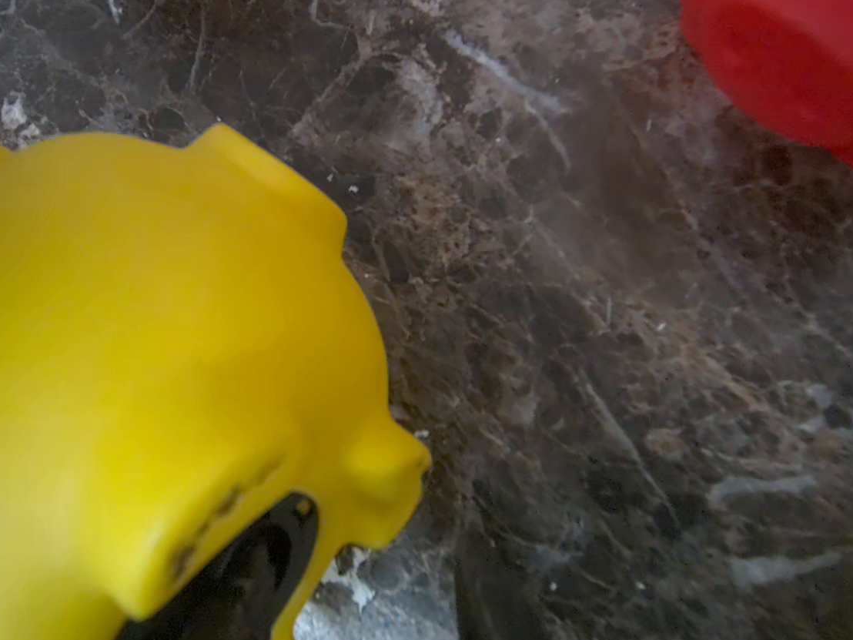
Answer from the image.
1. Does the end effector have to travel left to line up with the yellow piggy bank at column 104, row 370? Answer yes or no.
yes
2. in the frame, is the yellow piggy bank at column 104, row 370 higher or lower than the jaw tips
higher
